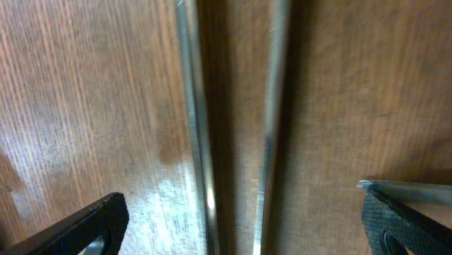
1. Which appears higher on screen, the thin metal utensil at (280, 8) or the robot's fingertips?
the thin metal utensil at (280, 8)
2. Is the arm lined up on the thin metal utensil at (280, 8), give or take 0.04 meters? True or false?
false
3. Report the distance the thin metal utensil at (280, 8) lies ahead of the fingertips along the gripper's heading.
0.016 meters
